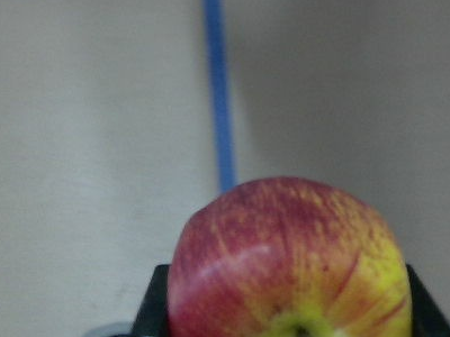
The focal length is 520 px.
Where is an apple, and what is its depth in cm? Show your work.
Position in the image: (287, 270)
Edge pixels: (169, 271), (406, 271)
Size in pixels = 406 - 169 = 237 px
Physical size ~ 6.0 cm
Depth = focal length * physical size / size in pixels = 520 * 6.0 / 237 = 13.2 cm
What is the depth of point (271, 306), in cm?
12.2
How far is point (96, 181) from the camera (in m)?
0.296
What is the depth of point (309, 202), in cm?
13.3
